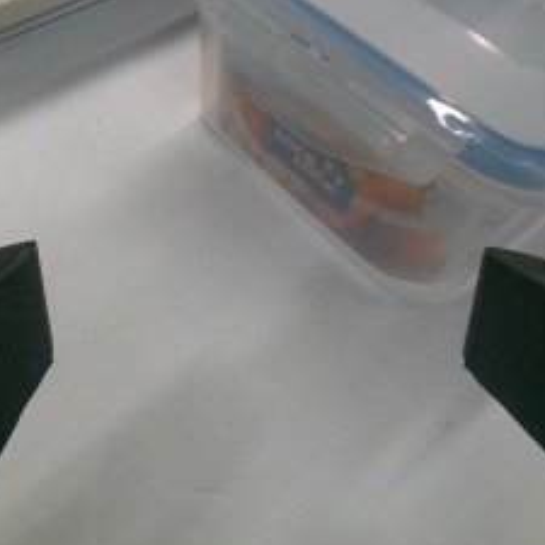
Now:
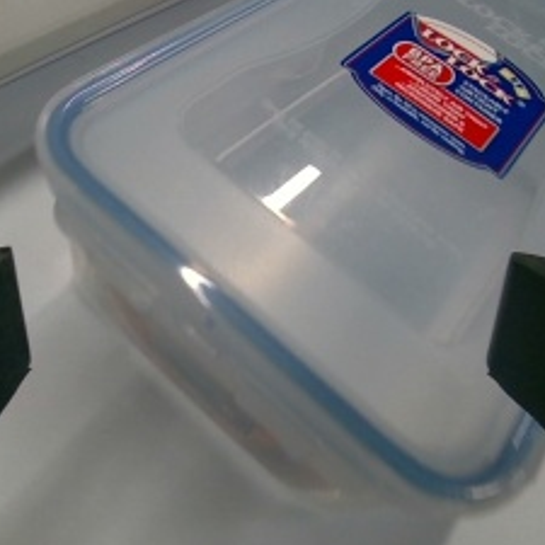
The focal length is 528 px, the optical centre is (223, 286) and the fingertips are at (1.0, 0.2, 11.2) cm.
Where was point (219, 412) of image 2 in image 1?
[322, 199]
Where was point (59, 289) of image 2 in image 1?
[184, 125]
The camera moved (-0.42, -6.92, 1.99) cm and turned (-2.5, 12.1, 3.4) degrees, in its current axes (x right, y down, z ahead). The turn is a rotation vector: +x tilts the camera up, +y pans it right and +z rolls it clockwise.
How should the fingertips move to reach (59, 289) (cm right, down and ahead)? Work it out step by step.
Same point in image 1: (184, 125)
Lens distortion: small
Without the rotation = (184, 125) rotated by (2.5, -12.1, -3.4) degrees = (56, 98)
Parallax in y = 98 - 289 = -191 px
Pixels from centre = 98 - 286 = -188 px
Depth = (focal length * move down - pixels from centre * move ahead) / parallax = (528 * (-6.92) - (-188) * 1.99) / (-191) = (-3653.76 - (-374.12)) / (-191) = -3279.64 / (-191) = 17.2 cm
Right of the camera = (x - centre x) * depth / focal length = (59 - 223) * 17.2 / 528 = -5.3 cm
Down from the camera = (y - centre y) * depth / focal length = (289 - 286) * 17.2 / 528 = 0.1 cm
From the fingertips = (right, down, depth) - fingertips = (-5.3, 0.1, 17.2) - (1.0, 0.2, 11.2) = (-6.3, -0.1, 6.0) cm
Between the fingers? no
